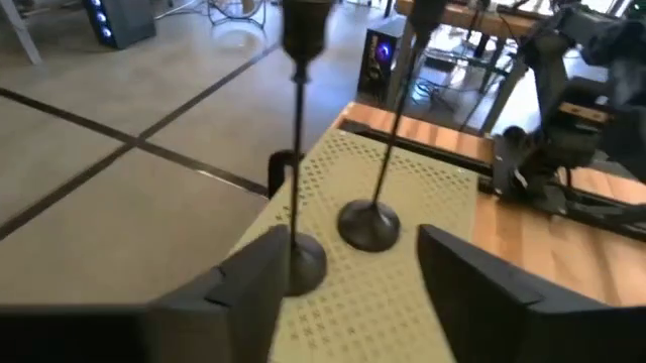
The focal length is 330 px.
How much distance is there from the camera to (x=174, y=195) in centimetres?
163.7

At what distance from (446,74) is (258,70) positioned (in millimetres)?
1584

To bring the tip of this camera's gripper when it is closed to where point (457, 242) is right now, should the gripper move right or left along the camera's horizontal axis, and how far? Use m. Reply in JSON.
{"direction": "right", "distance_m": 0.025}

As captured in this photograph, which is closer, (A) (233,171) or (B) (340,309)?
(B) (340,309)

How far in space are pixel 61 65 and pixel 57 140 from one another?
107.8 centimetres

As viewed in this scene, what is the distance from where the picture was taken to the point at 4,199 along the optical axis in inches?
59.57

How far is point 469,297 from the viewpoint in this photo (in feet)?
0.245

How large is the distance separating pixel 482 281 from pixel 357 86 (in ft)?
8.787

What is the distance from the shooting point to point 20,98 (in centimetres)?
214.6

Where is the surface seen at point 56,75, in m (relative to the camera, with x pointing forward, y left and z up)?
(2.391, 1.994, 0.811)

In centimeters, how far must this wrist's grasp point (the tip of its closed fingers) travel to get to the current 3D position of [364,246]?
23.1

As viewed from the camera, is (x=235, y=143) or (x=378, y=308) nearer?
(x=378, y=308)

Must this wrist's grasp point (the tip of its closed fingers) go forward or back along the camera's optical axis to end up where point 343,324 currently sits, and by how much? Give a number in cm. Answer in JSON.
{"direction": "forward", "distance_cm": 17.5}

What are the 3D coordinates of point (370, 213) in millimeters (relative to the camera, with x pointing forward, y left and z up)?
(341, -47, -30)

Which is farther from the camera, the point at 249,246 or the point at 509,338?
the point at 249,246

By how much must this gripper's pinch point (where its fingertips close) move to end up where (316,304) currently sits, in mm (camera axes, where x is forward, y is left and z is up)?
(187, 18, -89)

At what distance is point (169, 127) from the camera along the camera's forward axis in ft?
6.720

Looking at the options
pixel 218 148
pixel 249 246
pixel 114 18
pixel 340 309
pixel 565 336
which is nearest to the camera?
pixel 565 336

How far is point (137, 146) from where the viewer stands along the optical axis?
1884 mm

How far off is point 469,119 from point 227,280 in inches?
99.12

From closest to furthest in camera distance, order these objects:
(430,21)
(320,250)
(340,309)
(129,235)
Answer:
(430,21) < (340,309) < (320,250) < (129,235)

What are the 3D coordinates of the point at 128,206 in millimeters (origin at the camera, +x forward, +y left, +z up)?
(1555, 943, -103)

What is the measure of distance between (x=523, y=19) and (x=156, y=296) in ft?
6.600

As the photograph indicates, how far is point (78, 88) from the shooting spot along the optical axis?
7.529 ft

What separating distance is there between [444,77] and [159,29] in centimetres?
275.4

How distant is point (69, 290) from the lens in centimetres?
121.6

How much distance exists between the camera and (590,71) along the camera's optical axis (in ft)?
1.329
